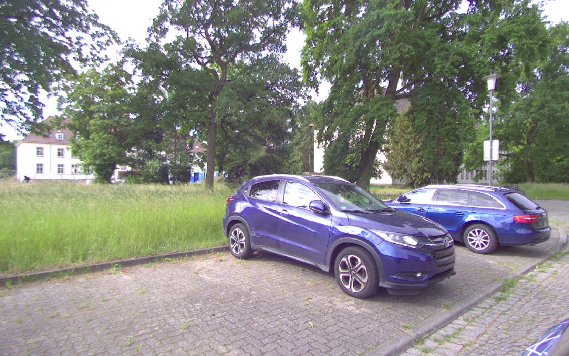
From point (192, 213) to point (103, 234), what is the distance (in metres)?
2.15

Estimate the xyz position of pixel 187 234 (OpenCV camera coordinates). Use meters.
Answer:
(-2.10, 1.17, 7.25)

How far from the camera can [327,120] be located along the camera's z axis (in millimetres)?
30699

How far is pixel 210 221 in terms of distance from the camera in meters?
7.85

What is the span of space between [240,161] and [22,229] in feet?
91.2

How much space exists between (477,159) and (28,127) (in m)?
58.8

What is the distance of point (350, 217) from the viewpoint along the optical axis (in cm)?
483

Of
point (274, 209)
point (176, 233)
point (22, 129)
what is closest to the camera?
point (274, 209)

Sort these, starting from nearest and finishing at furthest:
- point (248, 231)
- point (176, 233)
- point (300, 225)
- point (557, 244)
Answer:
point (300, 225) → point (248, 231) → point (176, 233) → point (557, 244)

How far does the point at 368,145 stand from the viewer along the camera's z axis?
28.0 meters

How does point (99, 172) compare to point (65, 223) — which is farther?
point (99, 172)

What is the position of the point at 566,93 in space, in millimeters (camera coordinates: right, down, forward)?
(36008, -10398, 46304)

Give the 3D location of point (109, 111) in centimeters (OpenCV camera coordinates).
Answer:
(-2258, -830, 4289)

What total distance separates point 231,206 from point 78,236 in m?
2.89

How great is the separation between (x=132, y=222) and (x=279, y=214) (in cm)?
308

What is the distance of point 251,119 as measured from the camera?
26490 mm

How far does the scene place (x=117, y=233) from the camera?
653 cm

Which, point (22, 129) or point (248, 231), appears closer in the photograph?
point (248, 231)

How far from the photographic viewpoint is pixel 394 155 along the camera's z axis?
46.6 m

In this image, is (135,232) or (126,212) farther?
(126,212)

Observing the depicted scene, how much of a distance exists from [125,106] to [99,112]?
3.63 metres

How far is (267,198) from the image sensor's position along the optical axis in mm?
6236

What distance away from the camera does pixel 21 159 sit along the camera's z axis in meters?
76.0
